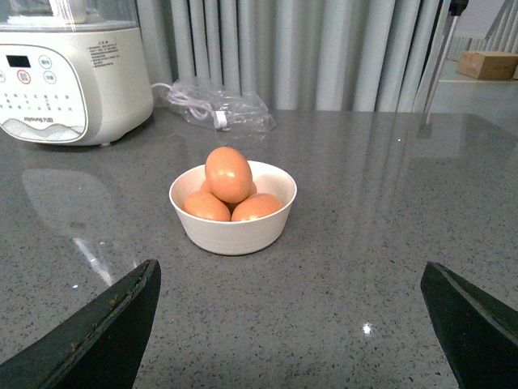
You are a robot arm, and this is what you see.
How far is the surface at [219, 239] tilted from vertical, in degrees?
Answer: 15
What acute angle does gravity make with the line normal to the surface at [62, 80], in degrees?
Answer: 89
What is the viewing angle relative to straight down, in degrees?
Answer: 60
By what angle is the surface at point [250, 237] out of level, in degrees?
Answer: 74
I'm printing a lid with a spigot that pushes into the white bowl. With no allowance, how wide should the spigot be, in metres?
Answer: 0.112
